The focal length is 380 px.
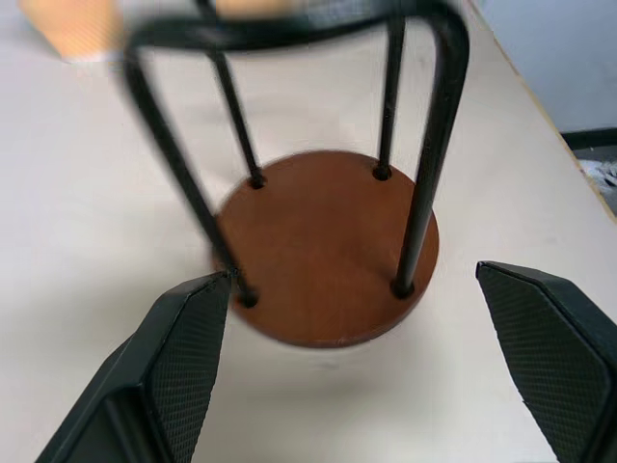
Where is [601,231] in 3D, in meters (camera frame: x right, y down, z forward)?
(0.144, 0.000, 0.184)

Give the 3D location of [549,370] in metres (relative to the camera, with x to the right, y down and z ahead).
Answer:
(0.047, 0.027, 0.073)

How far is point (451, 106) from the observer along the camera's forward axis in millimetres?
83

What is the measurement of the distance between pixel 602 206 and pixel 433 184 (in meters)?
0.145

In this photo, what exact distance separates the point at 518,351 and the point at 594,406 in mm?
23

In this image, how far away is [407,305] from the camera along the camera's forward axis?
0.502ft

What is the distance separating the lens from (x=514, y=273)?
0.087 metres

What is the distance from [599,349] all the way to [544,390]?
0.019 meters

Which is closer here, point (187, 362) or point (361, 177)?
point (187, 362)

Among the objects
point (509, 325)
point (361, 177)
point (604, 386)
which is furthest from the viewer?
point (361, 177)

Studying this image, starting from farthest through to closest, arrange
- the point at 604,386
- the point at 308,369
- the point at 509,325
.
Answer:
the point at 308,369 > the point at 509,325 > the point at 604,386

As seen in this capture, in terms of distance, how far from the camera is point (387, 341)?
0.509 feet

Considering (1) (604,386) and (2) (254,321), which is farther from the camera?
(2) (254,321)

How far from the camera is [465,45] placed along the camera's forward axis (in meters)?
0.073

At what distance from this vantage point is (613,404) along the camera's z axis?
58 millimetres

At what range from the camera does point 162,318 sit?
71 mm

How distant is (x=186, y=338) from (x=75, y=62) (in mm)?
315

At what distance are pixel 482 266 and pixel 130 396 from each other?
89mm

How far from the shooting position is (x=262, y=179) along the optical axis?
0.648 ft

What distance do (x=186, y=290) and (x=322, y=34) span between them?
5.6 cm

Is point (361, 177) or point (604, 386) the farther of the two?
point (361, 177)

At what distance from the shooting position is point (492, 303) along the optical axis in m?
0.098

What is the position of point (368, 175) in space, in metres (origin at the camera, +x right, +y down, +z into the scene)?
(0.031, -0.030, 0.197)
